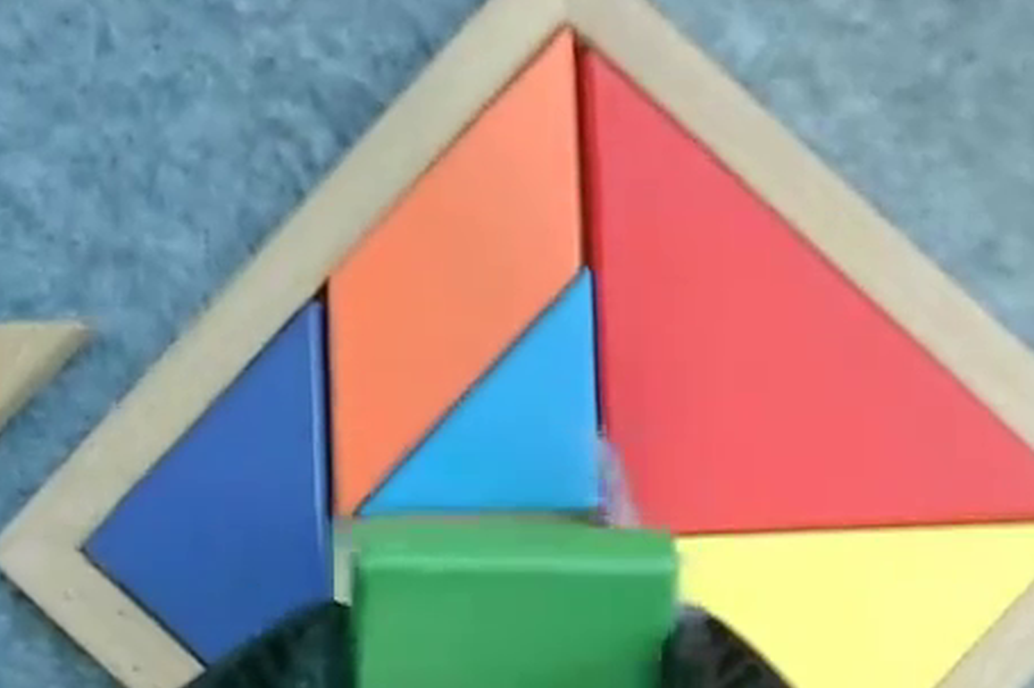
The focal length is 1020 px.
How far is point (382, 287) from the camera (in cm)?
14.2
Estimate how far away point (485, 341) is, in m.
0.14
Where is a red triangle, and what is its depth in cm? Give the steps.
Pixel: (773, 353)
Edges: (637, 498), (841, 275)
Apparent size = √((841 − 637)² + (498 − 275)²) = 302 px
Real size ≈ 4.2 cm
Distance = focal length × real size ÷ apparent size = 1020 × 4.2 ÷ 302 = 14.2 cm
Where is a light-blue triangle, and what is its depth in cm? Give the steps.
Pixel: (507, 443)
Edges: (469, 388), (596, 508)
Apparent size = √((596 − 469)² + (508 − 388)²) = 175 px
Real size ≈ 2.4 cm
Distance = focal length × real size ÷ apparent size = 1020 × 2.4 ÷ 175 = 14.0 cm
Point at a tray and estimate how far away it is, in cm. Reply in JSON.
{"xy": [362, 207], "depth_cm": 14.3}
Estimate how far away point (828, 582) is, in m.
0.14
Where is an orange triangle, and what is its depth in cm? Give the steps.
Pixel: (451, 287)
Edges: (391, 211), (520, 333)
Apparent size = √((520 − 391)² + (333 − 211)²) = 178 px
Real size ≈ 2.5 cm
Distance = focal length × real size ÷ apparent size = 1020 × 2.5 ÷ 178 = 14.3 cm
